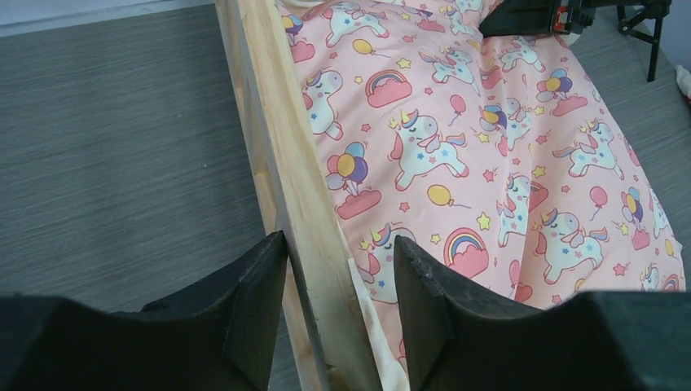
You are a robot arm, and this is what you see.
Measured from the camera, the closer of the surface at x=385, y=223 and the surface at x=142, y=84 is the surface at x=385, y=223.
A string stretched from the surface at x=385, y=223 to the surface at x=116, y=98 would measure 0.38m.
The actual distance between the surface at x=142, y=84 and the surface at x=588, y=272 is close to 0.51m.
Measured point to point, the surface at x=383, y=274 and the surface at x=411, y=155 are 0.08m apart.
